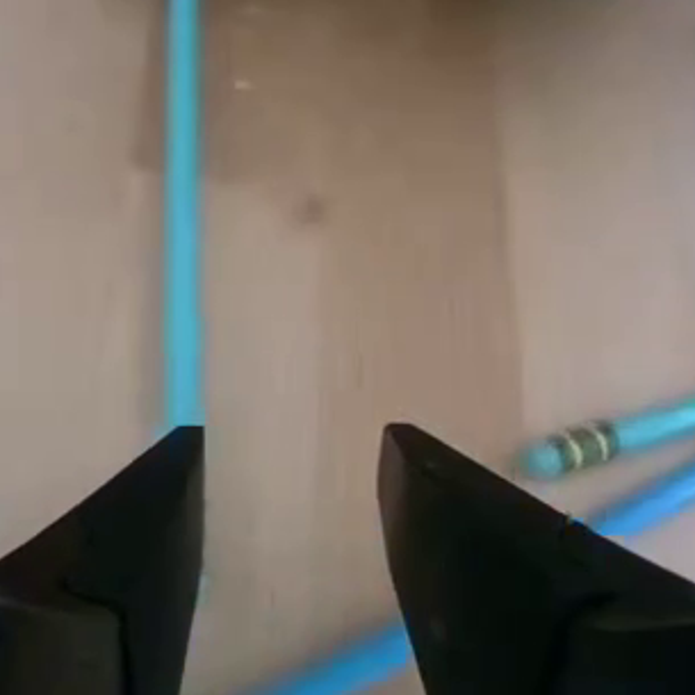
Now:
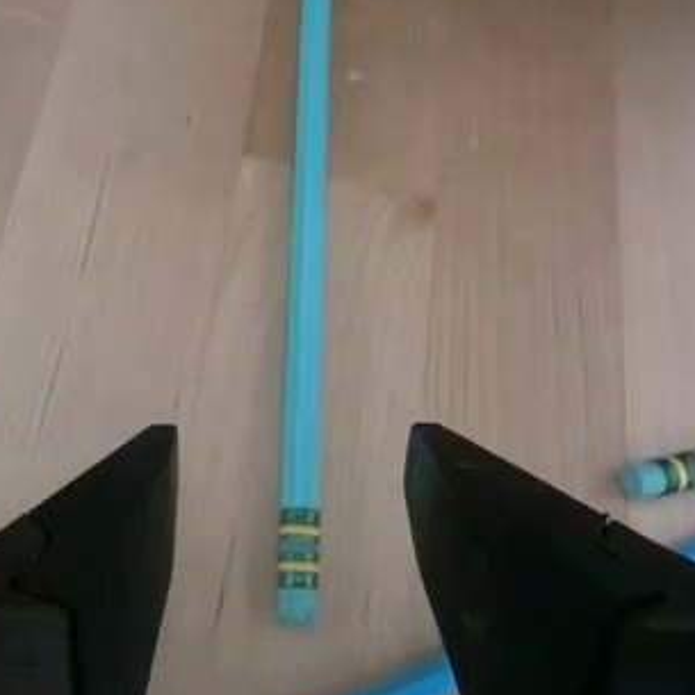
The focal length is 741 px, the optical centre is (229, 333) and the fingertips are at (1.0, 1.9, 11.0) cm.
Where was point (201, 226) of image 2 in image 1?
[95, 237]
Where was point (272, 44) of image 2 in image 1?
[154, 61]
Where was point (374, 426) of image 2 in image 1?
[268, 412]
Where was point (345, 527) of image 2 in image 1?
[241, 512]
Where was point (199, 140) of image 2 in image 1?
[87, 156]
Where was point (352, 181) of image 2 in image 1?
[237, 184]
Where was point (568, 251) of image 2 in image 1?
[459, 243]
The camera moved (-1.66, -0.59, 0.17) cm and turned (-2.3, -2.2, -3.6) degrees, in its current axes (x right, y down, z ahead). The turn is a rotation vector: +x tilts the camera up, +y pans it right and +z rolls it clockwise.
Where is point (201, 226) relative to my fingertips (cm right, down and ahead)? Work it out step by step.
Match in image 1: (95, 237)
Lens distortion: small
Corrected for the turn = (95, 237) rotated by (2.3, 2.2, 3.6) degrees = (131, 200)
Parallax in x = 131 - 201 = -70 px
Pixels from centre = 131 - 229 = -98 px
Depth = (focal length * move right - pixels from centre * move ahead) / parallax = (741 * (-1.66) - (-98) * 0.17) / (-70) = (-1230.06 - (-16.66)) / (-70) = -1213.4 / (-70) = 17.3 cm
Right of the camera = (x - centre x) * depth / focal length = (201 - 229) * 17.3 / 741 = -0.7 cm
Down from the camera = (y - centre y) * depth / focal length = (226 - 333) * 17.3 / 741 = -2.5 cm
Offset = (right, down, depth) - fingertips = (-0.7, -2.5, 17.3) - (1.0, 1.9, 11.0) = (-1.7, -4.4, 6.3) cm
Would the fingertips close on that exact spot? no
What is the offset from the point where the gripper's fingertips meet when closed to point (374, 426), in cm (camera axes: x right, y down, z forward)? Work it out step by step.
Match in image 1: (268, 412)
Lens distortion: small
Corrected for the turn = (268, 412) rotated by (2.3, 2.2, 3.6) degrees = (292, 385)
Parallax in x = 292 - 374 = -82 px
Pixels from centre = 292 - 229 = 63 px
Depth = (focal length * move right - pixels from centre * move ahead) / parallax = (741 * (-1.66) - 63 * 0.17) / (-82) = (-1230.06 - 10.71) / (-82) = -1240.77 / (-82) = 15.1 cm
Right of the camera = (x - centre x) * depth / focal length = (374 - 229) * 15.1 / 741 = 3.0 cm
Down from the camera = (y - centre y) * depth / focal length = (426 - 333) * 15.1 / 741 = 1.9 cm
Offset = (right, down, depth) - fingertips = (3.0, 1.9, 15.1) - (1.0, 1.9, 11.0) = (2.0, 0.0, 4.1) cm
Would the fingertips close on that exact spot? no
